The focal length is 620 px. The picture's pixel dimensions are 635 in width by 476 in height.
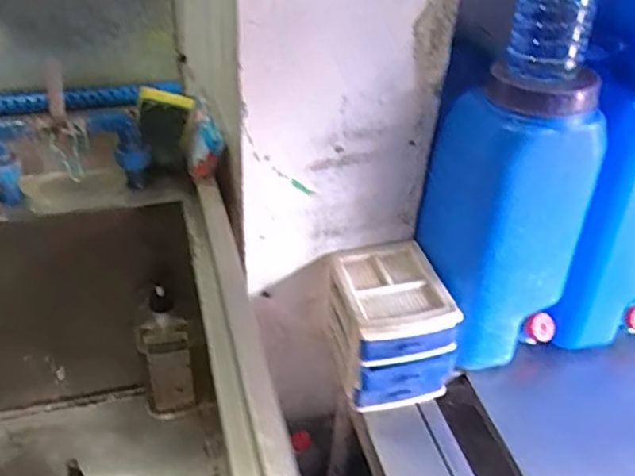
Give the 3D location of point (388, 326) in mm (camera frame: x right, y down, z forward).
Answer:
(90, 112, 779)

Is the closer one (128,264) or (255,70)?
(255,70)

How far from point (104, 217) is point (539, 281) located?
24.11 inches

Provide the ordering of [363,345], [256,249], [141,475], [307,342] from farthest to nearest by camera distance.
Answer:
[307,342]
[141,475]
[256,249]
[363,345]

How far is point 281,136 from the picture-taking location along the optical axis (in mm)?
748

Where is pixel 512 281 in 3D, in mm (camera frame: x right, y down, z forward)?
(259, 58, 820)

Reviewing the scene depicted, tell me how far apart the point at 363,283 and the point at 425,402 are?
0.195 meters

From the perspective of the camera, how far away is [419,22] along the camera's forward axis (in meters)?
0.706

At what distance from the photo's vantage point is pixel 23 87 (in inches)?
36.43

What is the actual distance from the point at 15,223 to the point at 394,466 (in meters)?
0.597

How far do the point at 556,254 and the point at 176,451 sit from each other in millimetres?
645

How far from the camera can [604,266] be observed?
33.41 inches

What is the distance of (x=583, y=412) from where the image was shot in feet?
2.970

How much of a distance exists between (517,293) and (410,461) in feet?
0.866

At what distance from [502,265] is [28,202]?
65.2 centimetres

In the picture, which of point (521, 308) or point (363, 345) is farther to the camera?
point (521, 308)

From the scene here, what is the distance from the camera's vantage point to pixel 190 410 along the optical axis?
102.7cm

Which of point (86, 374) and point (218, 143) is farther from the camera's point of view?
point (86, 374)

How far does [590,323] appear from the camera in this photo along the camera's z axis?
0.911 metres

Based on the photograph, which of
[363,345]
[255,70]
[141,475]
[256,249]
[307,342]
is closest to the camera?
[255,70]

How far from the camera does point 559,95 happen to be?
692mm

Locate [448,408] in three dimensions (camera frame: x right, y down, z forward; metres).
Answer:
(0.202, 0.264, 0.953)

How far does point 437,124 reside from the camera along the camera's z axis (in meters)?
0.812
